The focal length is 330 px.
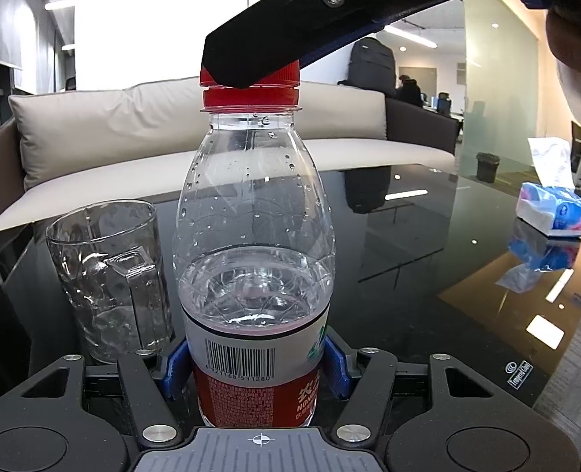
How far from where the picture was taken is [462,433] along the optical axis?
0.052 m

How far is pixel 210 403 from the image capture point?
0.364 feet

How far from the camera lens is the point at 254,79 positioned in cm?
8.4

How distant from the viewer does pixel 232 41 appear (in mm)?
76

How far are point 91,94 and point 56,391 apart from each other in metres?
1.427

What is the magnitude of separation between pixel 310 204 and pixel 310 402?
80 millimetres

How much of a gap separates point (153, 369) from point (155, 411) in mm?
31

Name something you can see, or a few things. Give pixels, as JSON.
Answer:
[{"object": "beige sofa", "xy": [185, 149]}, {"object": "clear plastic bottle", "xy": [254, 233]}, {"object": "clear glass mug", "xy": [111, 285]}, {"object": "black glass table", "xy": [428, 267]}, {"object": "tissue pack", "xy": [553, 210]}]

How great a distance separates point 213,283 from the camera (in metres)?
0.092

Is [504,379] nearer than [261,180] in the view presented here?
No

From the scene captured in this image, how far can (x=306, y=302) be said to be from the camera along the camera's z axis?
3.82 inches

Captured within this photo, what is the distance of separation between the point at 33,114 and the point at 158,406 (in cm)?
145.5

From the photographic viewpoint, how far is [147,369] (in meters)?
0.082

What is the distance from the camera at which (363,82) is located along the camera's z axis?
1.979 metres

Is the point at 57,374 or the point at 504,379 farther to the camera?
the point at 504,379

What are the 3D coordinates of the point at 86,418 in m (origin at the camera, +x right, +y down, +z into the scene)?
(-0.043, 0.039, 0.052)

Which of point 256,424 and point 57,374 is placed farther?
point 256,424

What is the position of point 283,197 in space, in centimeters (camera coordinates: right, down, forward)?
(-0.2, -1.1, 9.3)
